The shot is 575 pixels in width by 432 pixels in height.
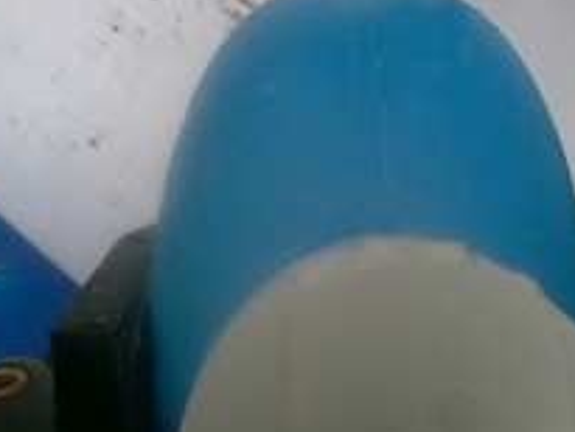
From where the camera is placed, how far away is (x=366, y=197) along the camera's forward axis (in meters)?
0.07

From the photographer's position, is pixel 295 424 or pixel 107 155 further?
pixel 107 155

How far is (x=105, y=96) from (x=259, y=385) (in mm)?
381

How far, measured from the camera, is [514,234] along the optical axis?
2.73 inches

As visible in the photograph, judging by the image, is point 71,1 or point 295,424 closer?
point 295,424

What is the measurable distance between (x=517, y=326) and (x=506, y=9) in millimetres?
369

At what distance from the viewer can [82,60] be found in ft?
1.33

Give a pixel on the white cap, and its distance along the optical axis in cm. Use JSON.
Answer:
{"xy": [408, 408], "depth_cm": 5.4}

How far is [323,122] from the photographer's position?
7.3 cm

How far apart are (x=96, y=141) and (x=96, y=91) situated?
3.3 centimetres

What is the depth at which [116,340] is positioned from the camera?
7.3 cm

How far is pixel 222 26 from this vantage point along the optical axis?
1.296 ft

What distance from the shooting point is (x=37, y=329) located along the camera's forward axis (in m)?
0.34

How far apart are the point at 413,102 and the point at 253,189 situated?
2.2cm

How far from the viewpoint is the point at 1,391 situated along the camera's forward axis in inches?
2.69

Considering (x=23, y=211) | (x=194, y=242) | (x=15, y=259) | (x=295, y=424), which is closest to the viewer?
(x=295, y=424)

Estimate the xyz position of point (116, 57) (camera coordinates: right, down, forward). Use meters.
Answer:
(-0.113, -0.104, 0.403)

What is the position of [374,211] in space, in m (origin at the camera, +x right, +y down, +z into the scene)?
(0.009, 0.000, 0.066)
